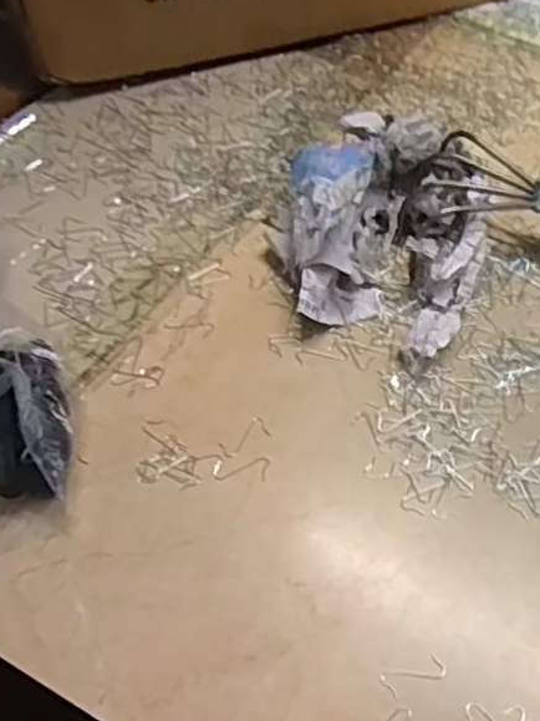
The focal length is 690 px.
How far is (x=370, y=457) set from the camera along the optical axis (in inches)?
17.47

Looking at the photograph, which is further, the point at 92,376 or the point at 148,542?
the point at 92,376

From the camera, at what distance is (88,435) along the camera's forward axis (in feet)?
1.562

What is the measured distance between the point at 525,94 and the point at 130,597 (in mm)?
579

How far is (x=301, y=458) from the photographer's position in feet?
1.472

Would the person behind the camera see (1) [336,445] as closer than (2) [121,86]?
Yes

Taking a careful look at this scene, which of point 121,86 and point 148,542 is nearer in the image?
point 148,542

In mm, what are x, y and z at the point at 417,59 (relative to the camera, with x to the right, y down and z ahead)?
(149, -282, 735)

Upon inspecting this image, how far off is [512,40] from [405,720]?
2.217 ft

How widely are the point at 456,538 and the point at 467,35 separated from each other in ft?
1.850

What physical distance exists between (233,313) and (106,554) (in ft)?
0.669

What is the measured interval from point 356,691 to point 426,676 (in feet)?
0.129

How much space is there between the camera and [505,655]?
349 mm

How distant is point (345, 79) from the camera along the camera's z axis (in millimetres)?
725

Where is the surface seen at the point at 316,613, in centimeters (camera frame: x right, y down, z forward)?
(2.6, 14.5, 37.7)

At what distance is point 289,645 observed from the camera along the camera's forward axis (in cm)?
36.6

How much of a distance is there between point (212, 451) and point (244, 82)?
0.411 metres

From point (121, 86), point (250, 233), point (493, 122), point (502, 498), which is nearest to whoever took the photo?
point (502, 498)

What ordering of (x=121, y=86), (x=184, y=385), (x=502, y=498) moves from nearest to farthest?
(x=502, y=498), (x=184, y=385), (x=121, y=86)

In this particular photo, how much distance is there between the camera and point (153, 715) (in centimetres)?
35.0

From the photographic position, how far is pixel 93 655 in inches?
14.75

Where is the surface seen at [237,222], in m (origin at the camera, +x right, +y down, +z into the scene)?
(-0.022, -0.103, 0.606)

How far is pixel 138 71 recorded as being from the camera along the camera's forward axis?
714 mm
